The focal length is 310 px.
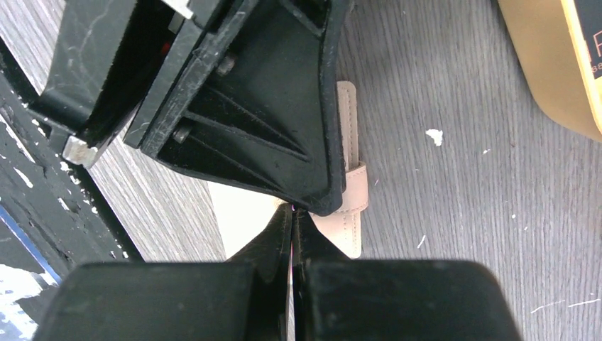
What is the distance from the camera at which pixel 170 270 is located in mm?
33

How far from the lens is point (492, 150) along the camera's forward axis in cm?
15.3

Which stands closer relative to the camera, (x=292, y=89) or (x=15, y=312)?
(x=292, y=89)

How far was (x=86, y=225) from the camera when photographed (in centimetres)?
19.4

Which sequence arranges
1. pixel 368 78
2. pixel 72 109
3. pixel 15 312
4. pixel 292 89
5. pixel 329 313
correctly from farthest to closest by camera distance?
pixel 15 312 → pixel 368 78 → pixel 292 89 → pixel 72 109 → pixel 329 313

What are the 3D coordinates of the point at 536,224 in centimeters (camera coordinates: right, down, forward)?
(13.3, 2.8, 16.8)

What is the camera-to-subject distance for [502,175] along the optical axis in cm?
15.8

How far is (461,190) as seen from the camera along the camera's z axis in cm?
16.3

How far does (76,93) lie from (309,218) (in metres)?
0.085

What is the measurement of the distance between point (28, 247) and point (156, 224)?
9.4 centimetres

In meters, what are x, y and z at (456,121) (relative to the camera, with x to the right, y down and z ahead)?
(0.077, -0.026, 0.148)

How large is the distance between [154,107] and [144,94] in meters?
0.012

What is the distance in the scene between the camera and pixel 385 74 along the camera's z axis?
14.1 centimetres

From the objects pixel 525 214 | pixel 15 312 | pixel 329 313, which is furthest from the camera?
pixel 15 312

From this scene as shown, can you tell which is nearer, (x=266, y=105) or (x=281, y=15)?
(x=281, y=15)

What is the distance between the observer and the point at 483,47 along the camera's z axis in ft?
0.437

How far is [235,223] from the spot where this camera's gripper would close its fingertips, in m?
0.045

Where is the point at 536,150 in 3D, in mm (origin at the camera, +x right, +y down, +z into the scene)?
(119, -12, 151)

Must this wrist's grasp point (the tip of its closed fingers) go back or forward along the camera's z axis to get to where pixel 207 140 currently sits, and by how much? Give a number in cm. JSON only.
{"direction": "back", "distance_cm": 4.2}

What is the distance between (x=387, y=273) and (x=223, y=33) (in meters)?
0.060

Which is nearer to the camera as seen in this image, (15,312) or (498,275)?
(498,275)

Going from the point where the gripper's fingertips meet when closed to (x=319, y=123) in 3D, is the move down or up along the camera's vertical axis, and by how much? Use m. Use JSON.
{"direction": "up", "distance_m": 0.034}

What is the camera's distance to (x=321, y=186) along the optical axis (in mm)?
123

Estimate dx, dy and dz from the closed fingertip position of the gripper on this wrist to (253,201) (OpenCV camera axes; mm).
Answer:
(-21, -3, 21)

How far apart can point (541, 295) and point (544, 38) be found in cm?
16.5

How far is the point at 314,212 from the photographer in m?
0.135
